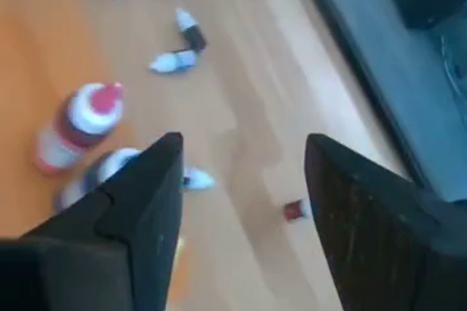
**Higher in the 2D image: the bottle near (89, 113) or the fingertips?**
The bottle near (89, 113)

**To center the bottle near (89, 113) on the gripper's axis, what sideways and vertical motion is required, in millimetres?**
Left: 75 mm and down: 44 mm

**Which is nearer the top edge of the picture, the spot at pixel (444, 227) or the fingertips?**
The fingertips

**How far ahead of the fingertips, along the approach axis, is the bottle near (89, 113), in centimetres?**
13.2 cm

